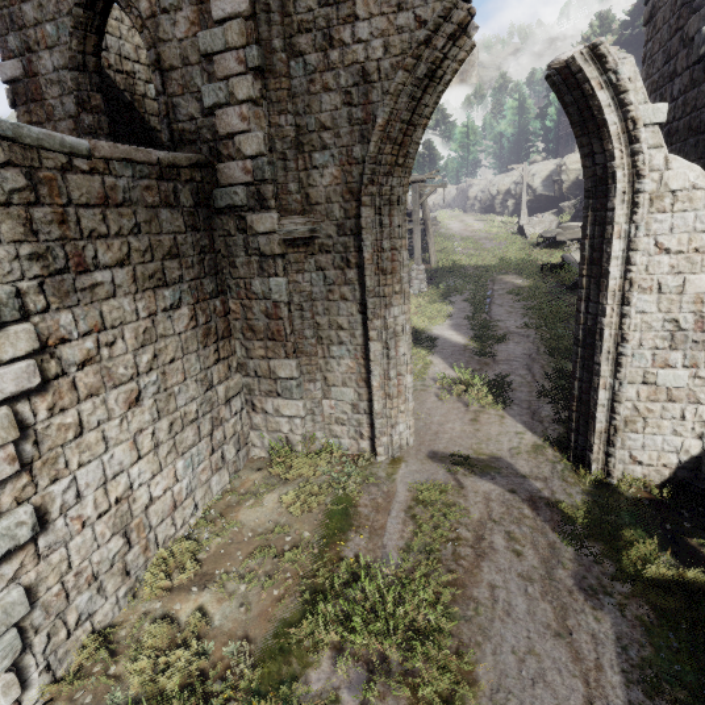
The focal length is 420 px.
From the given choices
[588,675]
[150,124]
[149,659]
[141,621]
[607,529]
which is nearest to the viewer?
[588,675]

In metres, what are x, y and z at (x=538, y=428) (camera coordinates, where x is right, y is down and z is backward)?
(3.95, 1.60, -9.05)

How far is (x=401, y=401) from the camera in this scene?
28.0 feet

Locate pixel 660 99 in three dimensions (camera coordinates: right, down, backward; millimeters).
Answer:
(6608, -5434, -9044)

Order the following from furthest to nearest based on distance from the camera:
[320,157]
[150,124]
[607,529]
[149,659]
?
1. [150,124]
2. [320,157]
3. [607,529]
4. [149,659]

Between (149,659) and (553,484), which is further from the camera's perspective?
(553,484)

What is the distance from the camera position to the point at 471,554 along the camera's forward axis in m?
6.40

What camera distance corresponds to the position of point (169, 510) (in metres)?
7.11

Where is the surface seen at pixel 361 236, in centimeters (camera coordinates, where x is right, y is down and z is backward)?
(15, -213, -765)

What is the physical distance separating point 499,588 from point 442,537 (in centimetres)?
108

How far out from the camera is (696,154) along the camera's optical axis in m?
7.43

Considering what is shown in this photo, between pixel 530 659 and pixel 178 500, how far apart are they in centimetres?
569

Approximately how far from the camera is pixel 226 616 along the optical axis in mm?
6018

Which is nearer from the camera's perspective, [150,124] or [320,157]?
[320,157]

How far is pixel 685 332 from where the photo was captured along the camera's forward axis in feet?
21.7

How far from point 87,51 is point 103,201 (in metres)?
4.60

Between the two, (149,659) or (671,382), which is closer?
(149,659)

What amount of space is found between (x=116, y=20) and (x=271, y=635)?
14188mm

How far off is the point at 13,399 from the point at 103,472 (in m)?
1.66

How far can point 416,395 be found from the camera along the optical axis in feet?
36.0

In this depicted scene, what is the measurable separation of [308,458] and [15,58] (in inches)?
400

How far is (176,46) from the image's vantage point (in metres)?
7.22

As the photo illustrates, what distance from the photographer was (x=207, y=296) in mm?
7839
